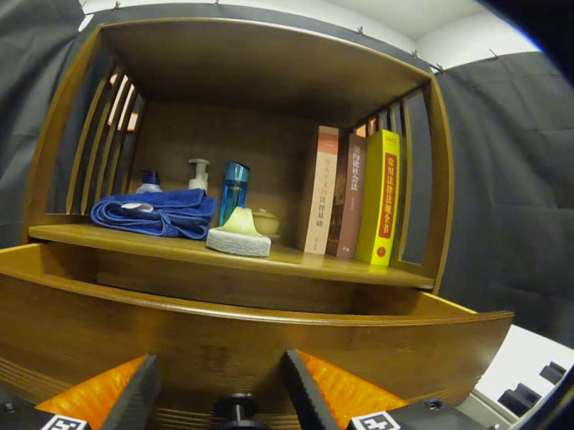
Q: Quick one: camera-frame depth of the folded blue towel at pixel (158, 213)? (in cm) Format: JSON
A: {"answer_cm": 37.4}
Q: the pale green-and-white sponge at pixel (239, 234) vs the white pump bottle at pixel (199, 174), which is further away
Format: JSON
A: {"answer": "white pump bottle"}
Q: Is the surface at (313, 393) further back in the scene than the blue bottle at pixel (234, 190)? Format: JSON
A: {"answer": false}
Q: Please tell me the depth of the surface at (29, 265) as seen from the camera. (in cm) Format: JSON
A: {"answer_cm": 20.2}
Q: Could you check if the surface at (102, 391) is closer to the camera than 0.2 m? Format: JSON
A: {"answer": true}
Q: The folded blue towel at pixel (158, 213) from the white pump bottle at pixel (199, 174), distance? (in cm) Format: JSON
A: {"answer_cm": 26.5}
